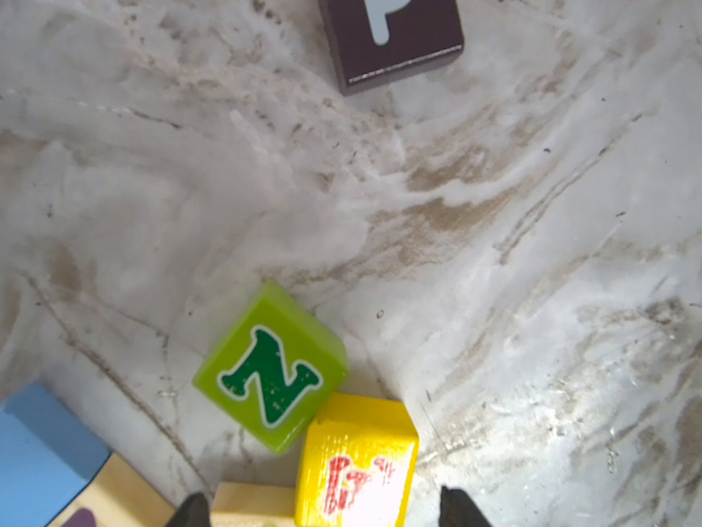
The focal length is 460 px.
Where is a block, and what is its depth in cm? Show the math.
Position in the image: (272, 370)
Opposite edges: (230, 331), (320, 405)
Span in the image = √((320 - 230)² + (405 - 331)²) = 117 px
True span ≈ 2.9 cm
Depth = focal length × true span / span in the image = 460 × 2.9 / 117 = 11.4 cm
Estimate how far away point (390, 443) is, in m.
0.12
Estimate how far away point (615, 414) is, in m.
0.14
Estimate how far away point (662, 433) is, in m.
0.14
